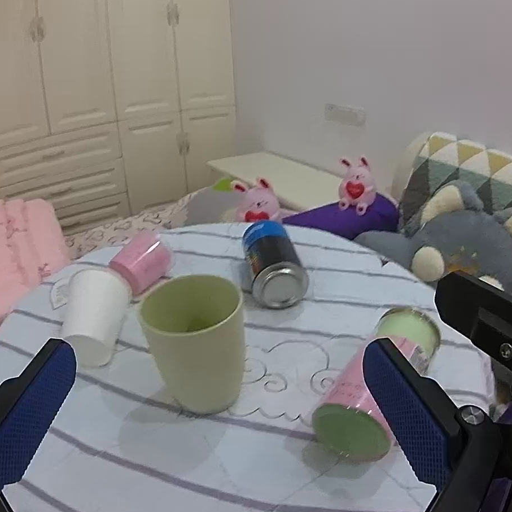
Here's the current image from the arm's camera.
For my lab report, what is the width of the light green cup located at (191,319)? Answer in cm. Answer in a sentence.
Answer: From the image, the width of the light green cup located at (191,319) is estimated at 7.0 cm.
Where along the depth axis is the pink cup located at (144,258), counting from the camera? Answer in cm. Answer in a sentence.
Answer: Relative to the camera, the pink cup located at (144,258) sits at a depth of 42.1 cm.
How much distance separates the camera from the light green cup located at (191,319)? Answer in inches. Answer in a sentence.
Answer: Looking through the camera, the light green cup located at (191,319) is about 11.7 in away.
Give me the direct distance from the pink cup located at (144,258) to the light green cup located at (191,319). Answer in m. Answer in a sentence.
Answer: The Euclidean distance from the pink cup located at (144,258) to the light green cup located at (191,319) measures 0.149 m.
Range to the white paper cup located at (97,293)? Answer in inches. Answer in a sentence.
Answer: The estimated depth of the white paper cup located at (97,293) from the camera is 13.3 in.
